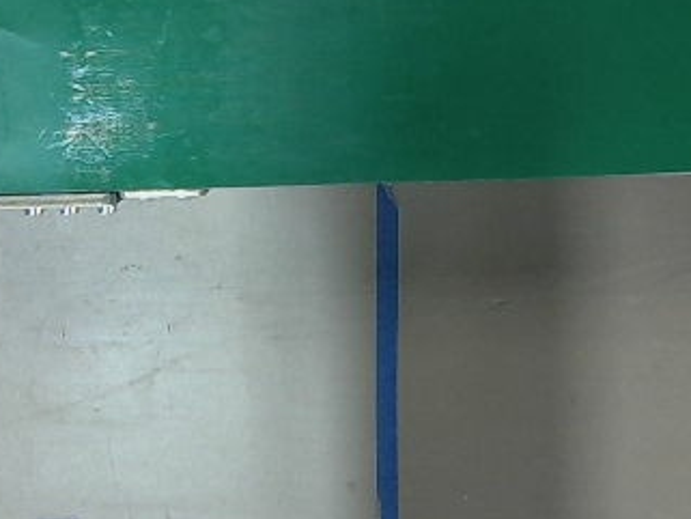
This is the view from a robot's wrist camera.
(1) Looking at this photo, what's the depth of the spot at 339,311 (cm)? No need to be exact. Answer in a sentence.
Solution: The spot at 339,311 has a depth from the camera of 47 cm.
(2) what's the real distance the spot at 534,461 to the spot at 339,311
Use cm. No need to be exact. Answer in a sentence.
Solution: From the spot at 534,461 to the spot at 339,311 it is 12 cm.
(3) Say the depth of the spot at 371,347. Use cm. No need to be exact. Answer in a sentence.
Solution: The photo places the spot at 371,347 at a depth of 47 cm.
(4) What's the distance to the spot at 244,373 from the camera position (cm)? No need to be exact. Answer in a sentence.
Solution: The spot at 244,373 lies at roughly 47 cm from the camera.
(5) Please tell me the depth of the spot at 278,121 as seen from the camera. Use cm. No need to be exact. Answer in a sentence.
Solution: In this image, the depth of the spot at 278,121 is roughly 38 cm.
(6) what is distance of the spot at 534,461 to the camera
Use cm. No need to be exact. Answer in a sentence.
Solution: From the lens, the spot at 534,461 is about 49 cm away.
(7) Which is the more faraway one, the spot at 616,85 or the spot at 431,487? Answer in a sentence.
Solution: Seen from the camera, of the spot at 616,85 and the spot at 431,487 the further one is the spot at 431,487.
